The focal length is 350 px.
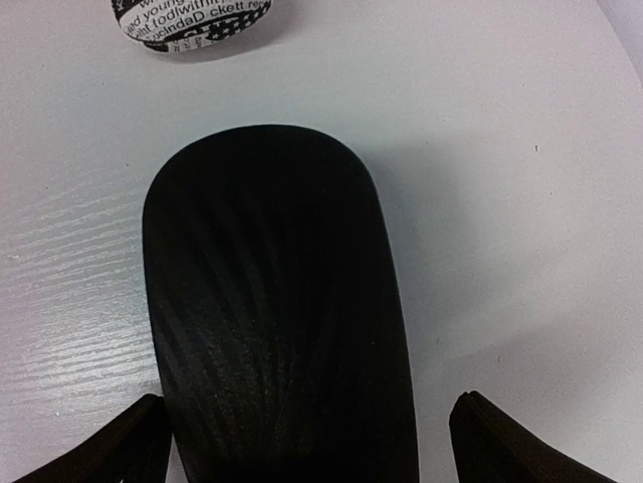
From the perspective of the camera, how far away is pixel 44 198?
9.6 centimetres

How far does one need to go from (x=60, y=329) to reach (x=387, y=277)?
106 millimetres

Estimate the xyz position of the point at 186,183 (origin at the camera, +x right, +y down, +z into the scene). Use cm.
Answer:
(-3.2, -1.5, 8.1)

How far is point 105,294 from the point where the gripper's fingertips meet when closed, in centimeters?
7.6

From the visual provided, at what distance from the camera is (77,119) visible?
102mm

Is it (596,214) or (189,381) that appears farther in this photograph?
(596,214)

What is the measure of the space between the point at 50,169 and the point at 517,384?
20.1cm

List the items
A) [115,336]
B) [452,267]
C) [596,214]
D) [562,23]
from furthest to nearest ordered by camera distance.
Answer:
[562,23] > [596,214] > [452,267] > [115,336]

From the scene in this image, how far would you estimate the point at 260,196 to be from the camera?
0.259 ft

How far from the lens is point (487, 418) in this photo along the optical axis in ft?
0.250

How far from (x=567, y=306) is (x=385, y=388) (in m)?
0.115

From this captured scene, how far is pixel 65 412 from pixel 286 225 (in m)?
0.102

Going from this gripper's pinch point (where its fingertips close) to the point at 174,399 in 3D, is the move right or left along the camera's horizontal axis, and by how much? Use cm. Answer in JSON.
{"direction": "left", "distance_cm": 3.3}

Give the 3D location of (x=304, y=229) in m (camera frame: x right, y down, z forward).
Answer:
(-0.002, -0.003, 0.077)

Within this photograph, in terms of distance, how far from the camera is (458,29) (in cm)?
13.8

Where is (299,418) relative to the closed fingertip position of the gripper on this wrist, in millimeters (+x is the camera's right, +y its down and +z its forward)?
(-3, -14, -24)

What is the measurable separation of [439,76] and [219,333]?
13.1cm

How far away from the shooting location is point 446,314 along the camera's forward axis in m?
0.117

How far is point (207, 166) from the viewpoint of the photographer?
82 millimetres

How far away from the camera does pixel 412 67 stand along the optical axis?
0.421 ft

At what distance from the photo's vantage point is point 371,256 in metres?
0.080

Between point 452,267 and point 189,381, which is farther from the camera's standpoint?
point 452,267

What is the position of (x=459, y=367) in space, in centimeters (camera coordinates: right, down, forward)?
(5.4, 4.7, 11.5)

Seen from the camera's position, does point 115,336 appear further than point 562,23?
No

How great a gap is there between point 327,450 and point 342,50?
135 millimetres

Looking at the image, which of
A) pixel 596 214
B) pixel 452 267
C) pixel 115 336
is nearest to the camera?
pixel 115 336

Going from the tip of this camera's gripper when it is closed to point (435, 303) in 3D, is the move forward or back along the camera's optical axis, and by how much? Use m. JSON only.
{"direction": "forward", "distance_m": 0.023}
